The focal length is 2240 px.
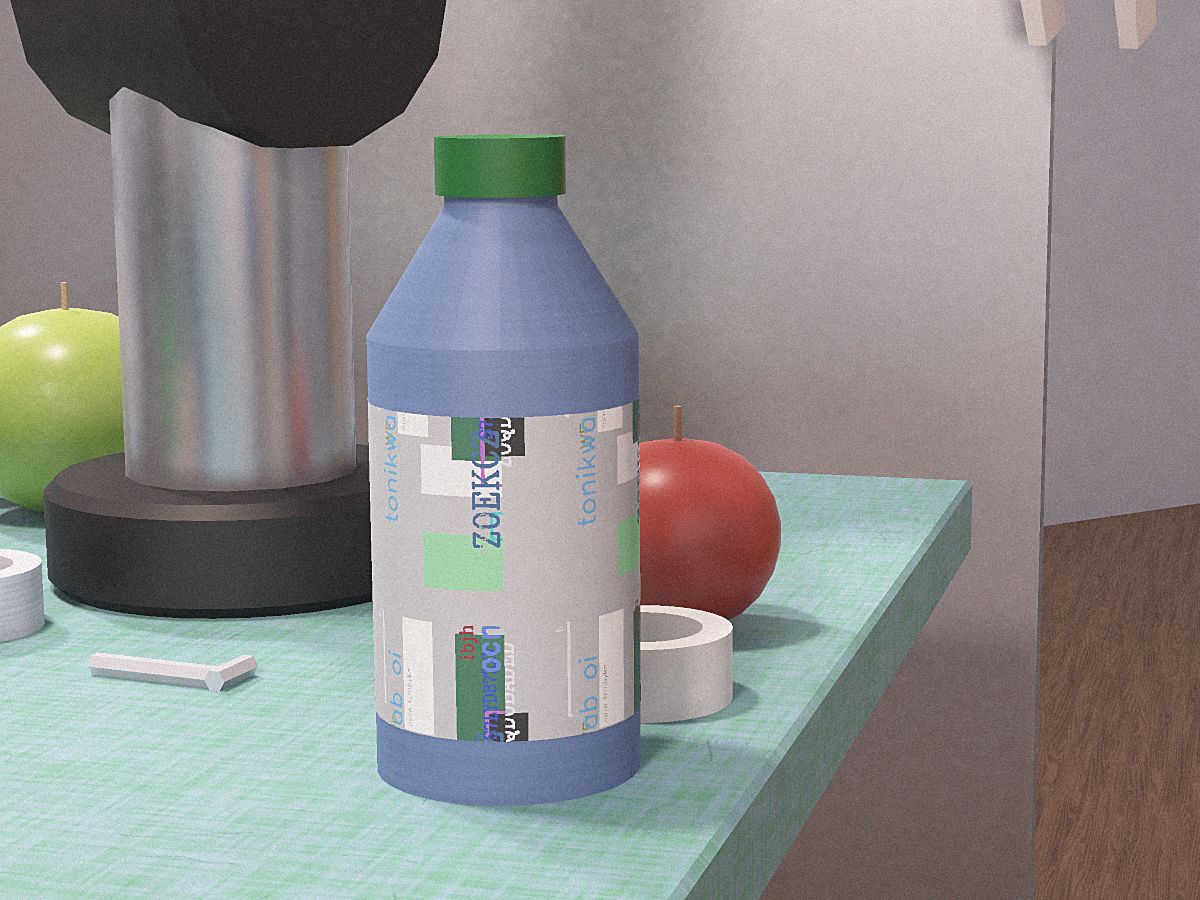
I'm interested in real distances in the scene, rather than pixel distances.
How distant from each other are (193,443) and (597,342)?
0.235 m

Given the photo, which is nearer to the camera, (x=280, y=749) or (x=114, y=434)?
(x=280, y=749)

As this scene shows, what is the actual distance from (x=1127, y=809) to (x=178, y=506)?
2.238 metres

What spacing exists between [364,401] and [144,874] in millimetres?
718

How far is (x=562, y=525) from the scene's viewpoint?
496mm

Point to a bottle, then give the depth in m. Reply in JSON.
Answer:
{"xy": [504, 496], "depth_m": 0.491}

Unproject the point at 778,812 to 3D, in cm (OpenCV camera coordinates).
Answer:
(4.3, 8.8, 54.1)

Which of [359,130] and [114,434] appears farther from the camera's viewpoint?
[114,434]

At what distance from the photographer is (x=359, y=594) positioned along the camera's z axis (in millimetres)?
689

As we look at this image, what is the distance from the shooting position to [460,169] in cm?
49.8

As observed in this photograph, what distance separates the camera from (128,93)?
68.5cm

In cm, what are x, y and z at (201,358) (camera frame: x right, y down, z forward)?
(-12.2, -2.8, 68.8)

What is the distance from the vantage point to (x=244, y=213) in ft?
2.234

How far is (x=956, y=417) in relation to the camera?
1085mm

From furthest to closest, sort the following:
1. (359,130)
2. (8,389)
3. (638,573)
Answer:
(8,389) > (359,130) > (638,573)

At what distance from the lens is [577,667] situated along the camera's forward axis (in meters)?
0.503

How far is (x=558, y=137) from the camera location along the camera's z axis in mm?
503

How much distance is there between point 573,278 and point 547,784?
0.373 ft
